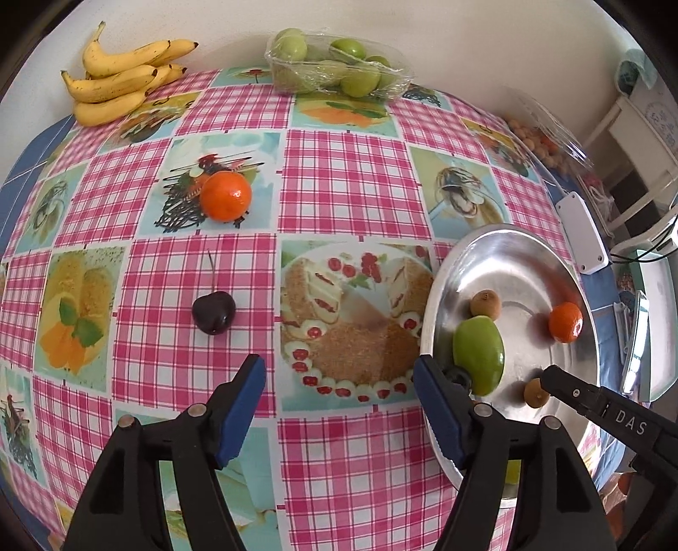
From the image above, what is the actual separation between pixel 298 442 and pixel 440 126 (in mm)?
376

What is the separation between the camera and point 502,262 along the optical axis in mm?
203

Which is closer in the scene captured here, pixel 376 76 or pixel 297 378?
pixel 297 378

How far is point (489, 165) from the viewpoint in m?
0.263

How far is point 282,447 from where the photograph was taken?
5.33 inches

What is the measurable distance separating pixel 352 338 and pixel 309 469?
0.091m

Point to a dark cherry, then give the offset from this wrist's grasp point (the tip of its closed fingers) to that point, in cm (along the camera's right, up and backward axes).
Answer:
(213, 313), offset (-7.1, 2.2, -0.6)

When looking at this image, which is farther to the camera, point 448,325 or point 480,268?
point 480,268

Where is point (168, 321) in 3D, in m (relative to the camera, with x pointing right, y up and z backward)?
(-0.115, -0.020, -0.148)

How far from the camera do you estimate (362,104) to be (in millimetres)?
259

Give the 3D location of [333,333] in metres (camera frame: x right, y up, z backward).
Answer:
(-0.003, -0.027, -0.166)

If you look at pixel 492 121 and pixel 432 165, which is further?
pixel 492 121

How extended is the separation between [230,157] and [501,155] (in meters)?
0.348

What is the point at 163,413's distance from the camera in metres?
0.126

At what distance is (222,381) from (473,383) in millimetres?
161

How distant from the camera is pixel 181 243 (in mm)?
167

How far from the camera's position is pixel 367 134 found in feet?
0.771

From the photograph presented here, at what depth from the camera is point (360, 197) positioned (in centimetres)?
20.7
